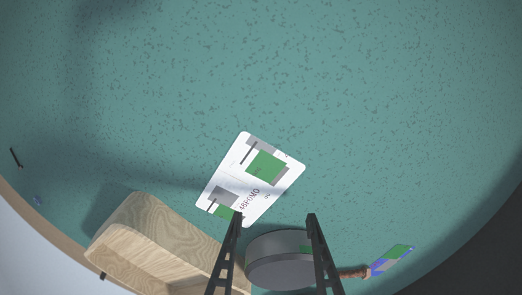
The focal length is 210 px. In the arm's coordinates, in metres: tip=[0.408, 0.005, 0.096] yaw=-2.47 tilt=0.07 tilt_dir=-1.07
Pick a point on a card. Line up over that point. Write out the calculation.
Card: pixel (248, 179)
Spot straight below the gripper: (273, 195)
Offset right in the image ~ -0.020 m
Offset up in the image ~ 0.016 m
Image right, in the arm's axes = (cos(yaw), sin(yaw)) = (cos(-2.47), sin(-2.47)) = (-0.783, -0.622)
Image up, in the arm's axes = (-sin(yaw), cos(yaw)) = (0.622, -0.783)
Move = offset right * image right + offset up * image up = -0.020 * (-0.783, -0.622) + 0.016 * (0.622, -0.783) = (0.026, 0.000) m
Goal = tip + move = (0.408, 0.005) + (0.026, 0.000) = (0.434, 0.005) m
Length of the move = sqrt(0.026**2 + 0.000**2) = 0.026 m
Lined up already (within 0.02 m)? 0.026 >= 0.02, so no
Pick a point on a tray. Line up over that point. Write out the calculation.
Tray: pixel (151, 262)
Spot straight below the gripper: (273, 195)
Offset right in the image ~ -0.162 m
Offset up in the image ~ -0.149 m
Image right, in the arm's axes = (cos(yaw), sin(yaw)) = (cos(-2.47), sin(-2.47)) = (-0.783, -0.622)
Image up, in the arm's axes = (-sin(yaw), cos(yaw)) = (0.622, -0.783)
Move = offset right * image right + offset up * image up = -0.162 * (-0.783, -0.622) + (-0.149) * (0.622, -0.783) = (0.034, 0.217) m
Goal = tip + move = (0.408, 0.005) + (0.034, 0.217) = (0.442, 0.222) m
Length of the move = sqrt(0.034**2 + 0.217**2) = 0.220 m
Lined up already (within 0.02 m)? 0.220 >= 0.02, so no
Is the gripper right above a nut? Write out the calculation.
Nut: pixel (37, 200)
Spot straight below the gripper: (273, 195)
Offset right in the image ~ -0.367 m
Offset up in the image ~ -0.061 m
Image right, in the arm's axes = (cos(yaw), sin(yaw)) = (cos(-2.47), sin(-2.47)) = (-0.783, -0.622)
Image up, in the arm's axes = (-sin(yaw), cos(yaw)) = (0.622, -0.783)
Move = offset right * image right + offset up * image up = -0.367 * (-0.783, -0.622) + (-0.061) * (0.622, -0.783) = (0.249, 0.276) m
Goal = tip + move = (0.408, 0.005) + (0.249, 0.276) = (0.657, 0.281) m
Length of the move = sqrt(0.249**2 + 0.276**2) = 0.372 m
Lined up (within 0.02 m)? 0.372 >= 0.02, so no
